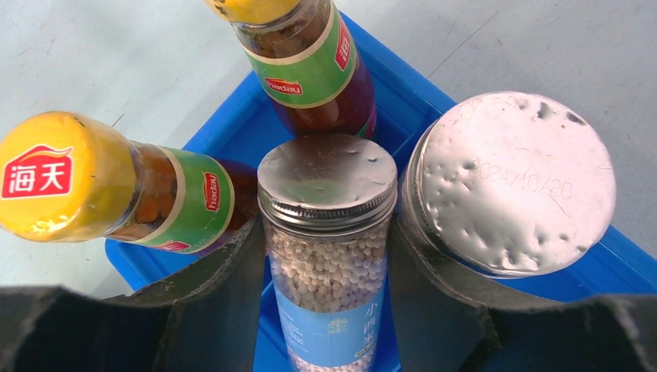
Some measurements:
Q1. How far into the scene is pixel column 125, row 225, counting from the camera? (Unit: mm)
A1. ~94 millimeters

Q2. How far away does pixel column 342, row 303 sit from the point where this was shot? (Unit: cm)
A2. ~14.4 centimeters

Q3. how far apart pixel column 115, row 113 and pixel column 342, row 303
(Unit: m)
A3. ~0.287 meters

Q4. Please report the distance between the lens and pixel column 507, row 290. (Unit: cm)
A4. ~7.3 centimeters

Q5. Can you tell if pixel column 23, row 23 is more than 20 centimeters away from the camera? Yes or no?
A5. yes

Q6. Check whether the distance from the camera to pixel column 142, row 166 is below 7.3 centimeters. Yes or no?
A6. no

